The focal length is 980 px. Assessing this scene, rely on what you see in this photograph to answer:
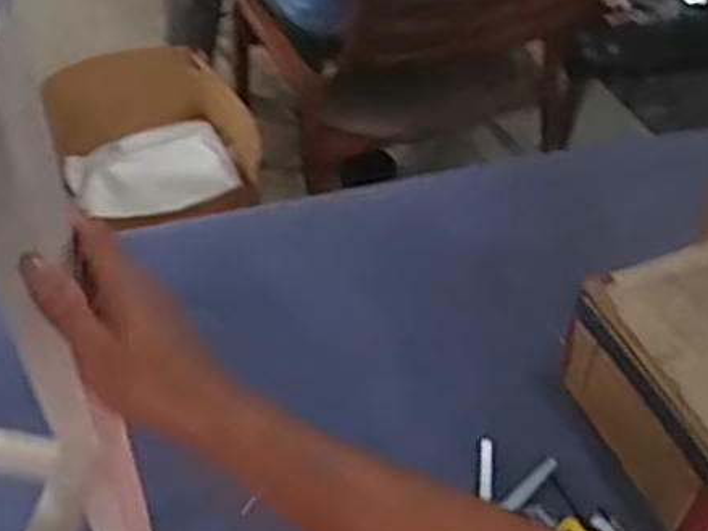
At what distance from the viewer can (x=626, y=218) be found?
44.00 inches

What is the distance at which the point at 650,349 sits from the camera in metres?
0.825

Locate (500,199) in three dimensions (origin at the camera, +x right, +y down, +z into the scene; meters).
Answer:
(0.170, -0.077, 1.133)

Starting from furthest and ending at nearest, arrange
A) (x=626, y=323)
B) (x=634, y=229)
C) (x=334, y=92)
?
(x=334, y=92) > (x=634, y=229) > (x=626, y=323)

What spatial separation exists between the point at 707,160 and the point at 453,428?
1.460 feet

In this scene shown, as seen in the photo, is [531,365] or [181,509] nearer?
[181,509]

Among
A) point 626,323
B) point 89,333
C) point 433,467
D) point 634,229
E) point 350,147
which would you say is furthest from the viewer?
point 350,147

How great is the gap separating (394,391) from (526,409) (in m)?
0.166

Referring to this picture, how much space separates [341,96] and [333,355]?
2.099 ft

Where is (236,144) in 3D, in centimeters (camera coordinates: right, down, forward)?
(-20.4, -20.9, 168.9)

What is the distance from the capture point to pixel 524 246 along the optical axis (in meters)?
1.146

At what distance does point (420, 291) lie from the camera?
1184 mm

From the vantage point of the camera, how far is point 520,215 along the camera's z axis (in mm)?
1136

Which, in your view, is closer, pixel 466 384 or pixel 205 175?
pixel 466 384

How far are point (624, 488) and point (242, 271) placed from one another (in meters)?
0.497

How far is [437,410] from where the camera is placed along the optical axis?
1.233 metres

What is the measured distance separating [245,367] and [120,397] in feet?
2.251

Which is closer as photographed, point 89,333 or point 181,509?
point 89,333

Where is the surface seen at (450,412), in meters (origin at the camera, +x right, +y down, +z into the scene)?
(0.122, 0.185, 1.236)

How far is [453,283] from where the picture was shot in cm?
117.2

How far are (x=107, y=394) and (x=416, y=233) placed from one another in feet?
2.216

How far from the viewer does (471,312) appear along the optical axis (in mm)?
1190

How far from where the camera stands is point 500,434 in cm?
123.7
